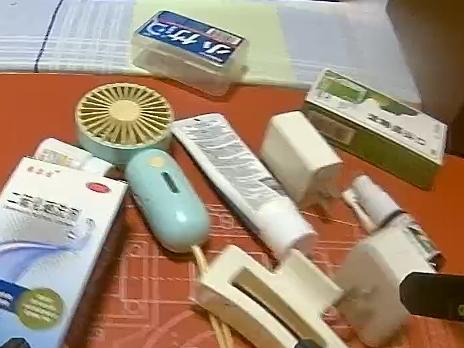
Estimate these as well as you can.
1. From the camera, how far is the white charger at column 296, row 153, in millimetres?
302 millimetres
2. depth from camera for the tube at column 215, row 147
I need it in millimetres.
340 millimetres
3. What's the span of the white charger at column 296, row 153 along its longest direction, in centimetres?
6.6 centimetres
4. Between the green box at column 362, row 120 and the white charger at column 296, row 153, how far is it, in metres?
0.081 metres
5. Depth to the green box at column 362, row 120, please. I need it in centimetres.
34.0 centimetres
